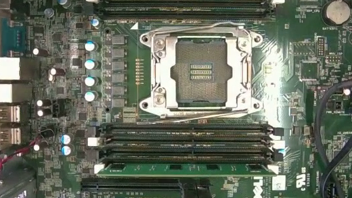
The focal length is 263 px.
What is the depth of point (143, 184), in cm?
21.9
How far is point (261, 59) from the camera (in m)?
0.222
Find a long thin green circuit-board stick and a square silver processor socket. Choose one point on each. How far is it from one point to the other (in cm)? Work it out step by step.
Long thin green circuit-board stick: at (185, 169), depth: about 20.7 cm
Square silver processor socket: at (200, 70), depth: about 22.0 cm
Difference across the image: about 8.0 cm
Depth difference = 22.0 - 20.7 = 1.3 cm
Distance = sqrt(difference across the image^2 + depth difference^2) = sqrt(8.0^2 + 1.3^2) = 8.1 cm
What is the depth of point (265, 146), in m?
0.220
